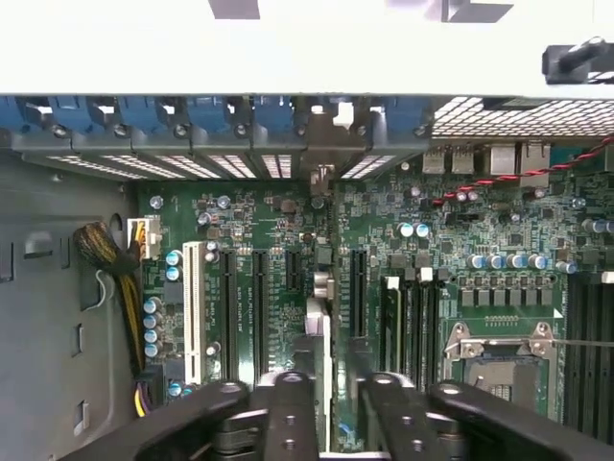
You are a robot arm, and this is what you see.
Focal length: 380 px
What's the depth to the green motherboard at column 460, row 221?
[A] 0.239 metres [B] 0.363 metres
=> [A]
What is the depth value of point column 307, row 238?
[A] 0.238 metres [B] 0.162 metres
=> [A]
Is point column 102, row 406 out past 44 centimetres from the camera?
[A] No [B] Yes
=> [A]
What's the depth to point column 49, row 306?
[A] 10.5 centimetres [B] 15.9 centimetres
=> [B]
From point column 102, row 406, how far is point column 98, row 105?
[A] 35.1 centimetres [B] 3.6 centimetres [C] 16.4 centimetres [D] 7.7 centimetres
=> [C]
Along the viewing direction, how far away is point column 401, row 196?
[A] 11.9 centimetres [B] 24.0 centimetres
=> [B]
